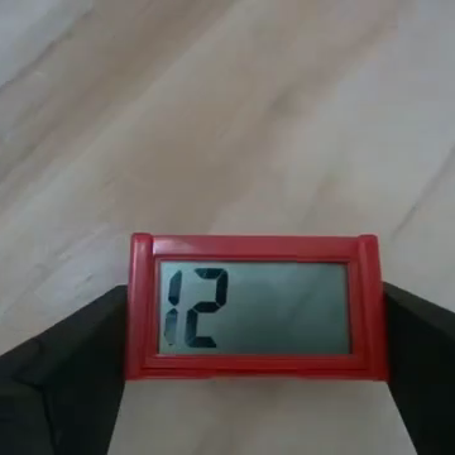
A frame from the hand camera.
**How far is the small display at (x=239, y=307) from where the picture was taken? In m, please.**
~0.100 m.

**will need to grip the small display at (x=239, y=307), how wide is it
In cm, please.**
~2.2 cm.

